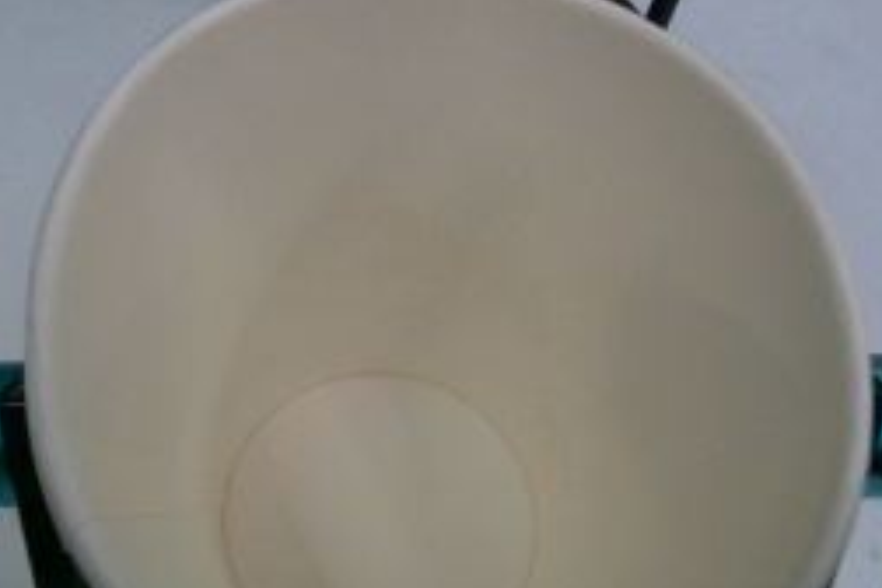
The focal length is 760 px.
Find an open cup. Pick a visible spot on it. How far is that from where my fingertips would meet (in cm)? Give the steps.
Where the fingertips would meet: pixel (406, 397), depth ≈ 11.2 cm
Open cup: pixel (446, 369), depth ≈ 12.1 cm
Ahead = object depth − fingertip depth = 12.1 − 11.2 = 0.9 cm
Right of the fingertips ≈ 0.7 cm
Down from the fingertips ≈ -0.4 cm
Distance = √(ahead² + right² + down²) = √(0.9² + 0.7² + (-0.4)²) = 1.2 cm
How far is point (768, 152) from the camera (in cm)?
7.4
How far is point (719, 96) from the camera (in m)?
0.075
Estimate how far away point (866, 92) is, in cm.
23.1
